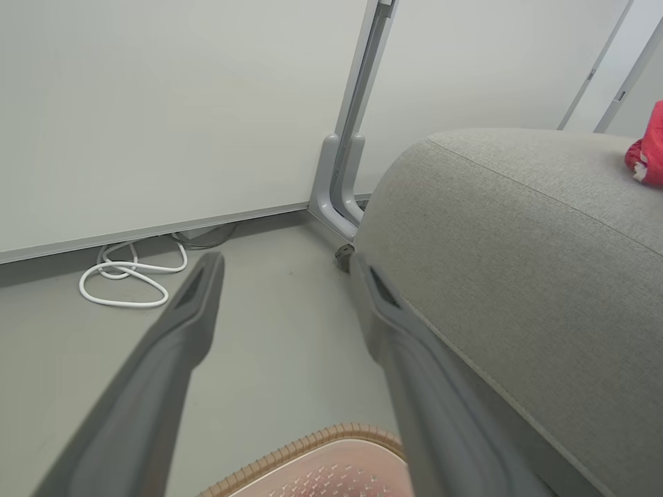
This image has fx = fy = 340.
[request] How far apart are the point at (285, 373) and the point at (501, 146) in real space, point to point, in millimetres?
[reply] My estimate is 428 millimetres.
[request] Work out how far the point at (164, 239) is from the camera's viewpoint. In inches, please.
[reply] Around 26.1 inches.
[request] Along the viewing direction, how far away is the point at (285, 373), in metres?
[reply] Approximately 0.500 metres.
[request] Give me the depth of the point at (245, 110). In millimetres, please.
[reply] 557 millimetres.
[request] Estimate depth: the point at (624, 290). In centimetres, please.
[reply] About 31.1 centimetres.
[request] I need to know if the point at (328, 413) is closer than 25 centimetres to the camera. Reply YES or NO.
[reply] NO
